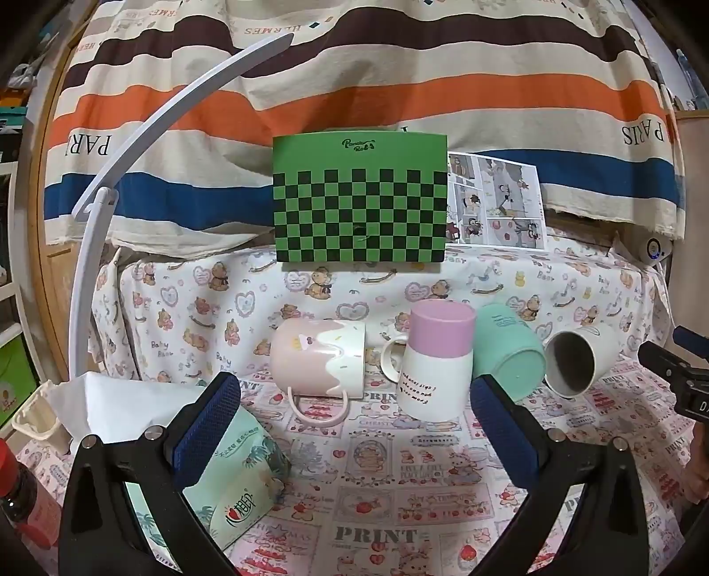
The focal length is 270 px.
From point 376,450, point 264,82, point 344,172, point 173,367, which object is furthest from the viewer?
point 173,367

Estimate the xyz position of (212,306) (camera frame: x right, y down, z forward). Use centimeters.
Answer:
(-18.2, 1.4, 32.0)

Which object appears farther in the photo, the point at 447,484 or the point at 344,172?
the point at 344,172

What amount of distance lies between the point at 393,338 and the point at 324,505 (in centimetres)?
19.7

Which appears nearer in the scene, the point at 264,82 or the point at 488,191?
the point at 264,82

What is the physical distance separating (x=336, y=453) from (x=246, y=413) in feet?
0.285

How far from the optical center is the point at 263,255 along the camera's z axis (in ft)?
0.993

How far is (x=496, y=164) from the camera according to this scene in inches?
14.65

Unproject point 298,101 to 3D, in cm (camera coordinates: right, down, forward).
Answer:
(-6.9, -24.5, 27.5)

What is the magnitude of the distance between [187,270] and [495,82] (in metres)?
0.553

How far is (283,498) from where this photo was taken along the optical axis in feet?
0.516

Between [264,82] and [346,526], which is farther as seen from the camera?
[264,82]

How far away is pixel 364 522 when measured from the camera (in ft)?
0.458

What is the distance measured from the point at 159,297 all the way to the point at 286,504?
0.327 m

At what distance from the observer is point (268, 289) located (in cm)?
29.9

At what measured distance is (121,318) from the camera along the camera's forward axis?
32.0 cm

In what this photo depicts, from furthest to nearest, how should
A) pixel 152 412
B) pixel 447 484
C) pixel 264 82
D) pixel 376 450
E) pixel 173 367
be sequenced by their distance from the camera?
pixel 173 367 > pixel 264 82 > pixel 376 450 > pixel 447 484 > pixel 152 412

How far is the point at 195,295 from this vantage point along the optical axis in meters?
0.316

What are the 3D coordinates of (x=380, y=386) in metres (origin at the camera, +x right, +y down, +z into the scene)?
(0.032, 0.105, 0.306)

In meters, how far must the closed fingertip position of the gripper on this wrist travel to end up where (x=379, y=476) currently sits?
0.121

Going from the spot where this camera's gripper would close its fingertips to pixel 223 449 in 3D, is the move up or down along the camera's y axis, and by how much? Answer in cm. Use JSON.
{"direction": "down", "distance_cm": 6.7}

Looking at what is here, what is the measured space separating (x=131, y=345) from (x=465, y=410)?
19.98 inches

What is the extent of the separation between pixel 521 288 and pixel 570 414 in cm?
16.7

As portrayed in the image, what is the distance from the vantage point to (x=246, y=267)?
0.305 meters

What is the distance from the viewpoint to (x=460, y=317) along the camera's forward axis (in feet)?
0.746

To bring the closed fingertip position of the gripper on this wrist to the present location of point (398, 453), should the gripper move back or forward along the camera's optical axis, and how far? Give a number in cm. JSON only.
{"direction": "forward", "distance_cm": 7.5}

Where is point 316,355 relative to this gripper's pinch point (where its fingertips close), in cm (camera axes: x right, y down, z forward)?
(-3.4, 2.1, 11.8)
